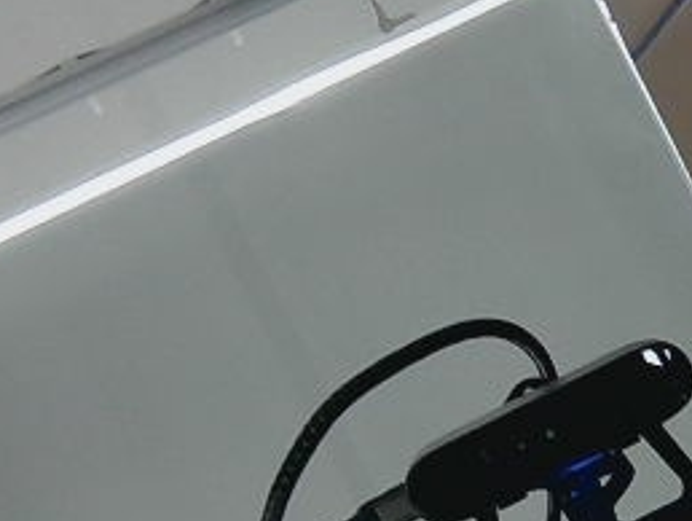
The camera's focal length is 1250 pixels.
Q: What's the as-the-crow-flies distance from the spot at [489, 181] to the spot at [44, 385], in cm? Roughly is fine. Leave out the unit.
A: 90
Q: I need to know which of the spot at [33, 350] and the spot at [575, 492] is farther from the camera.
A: spot at [33, 350]
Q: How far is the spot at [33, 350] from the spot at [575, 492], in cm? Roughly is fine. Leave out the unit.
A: 214
